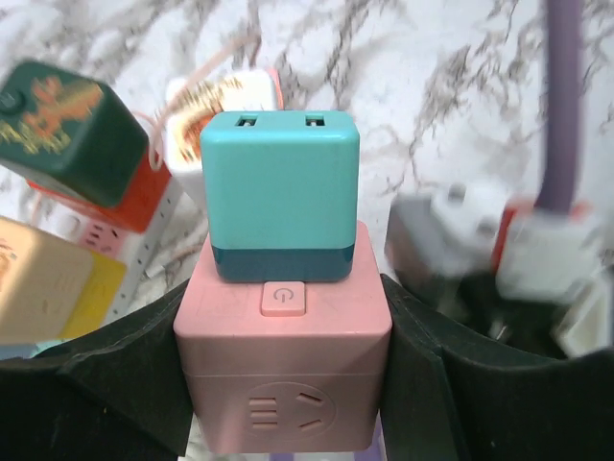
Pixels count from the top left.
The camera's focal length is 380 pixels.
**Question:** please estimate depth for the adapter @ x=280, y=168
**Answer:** Depth: 9.2 cm.

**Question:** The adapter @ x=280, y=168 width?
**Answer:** About 3.9 cm across.

